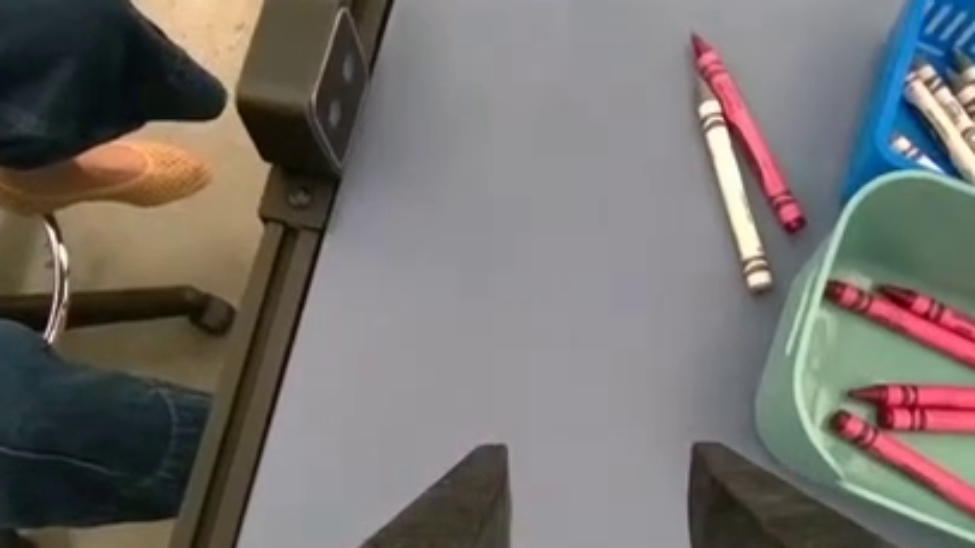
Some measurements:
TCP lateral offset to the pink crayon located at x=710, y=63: Right 5.9 centimeters.
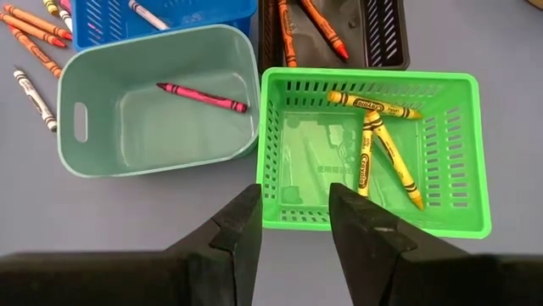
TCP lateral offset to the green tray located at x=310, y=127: Right 2.5 centimeters.
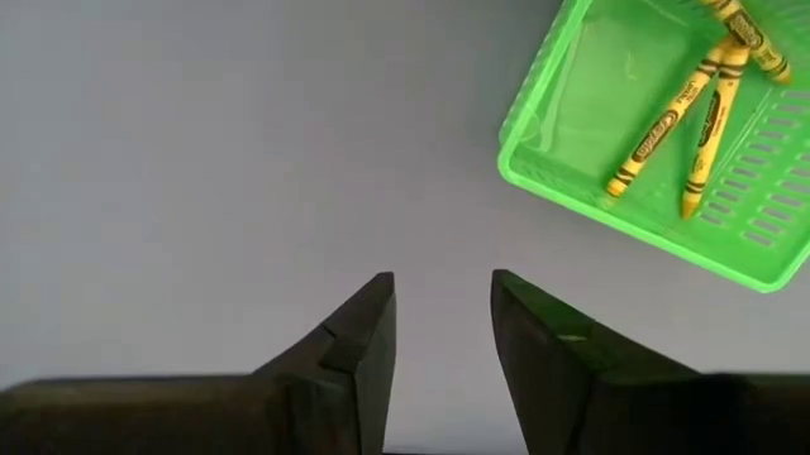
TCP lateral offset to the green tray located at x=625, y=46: Right 9.6 centimeters.
